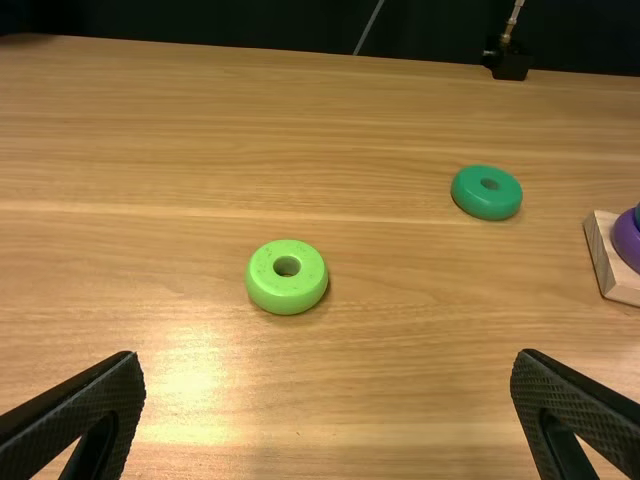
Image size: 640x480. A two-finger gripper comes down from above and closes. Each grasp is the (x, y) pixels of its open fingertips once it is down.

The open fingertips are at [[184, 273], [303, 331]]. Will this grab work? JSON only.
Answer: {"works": false, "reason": "slips"}

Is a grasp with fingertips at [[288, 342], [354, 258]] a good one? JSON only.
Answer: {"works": false, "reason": "slips"}

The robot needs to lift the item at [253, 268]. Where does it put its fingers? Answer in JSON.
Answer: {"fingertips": [[230, 283], [342, 284]]}

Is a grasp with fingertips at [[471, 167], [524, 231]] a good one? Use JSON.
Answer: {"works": true}

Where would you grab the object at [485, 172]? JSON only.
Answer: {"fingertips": [[439, 181], [530, 215]]}

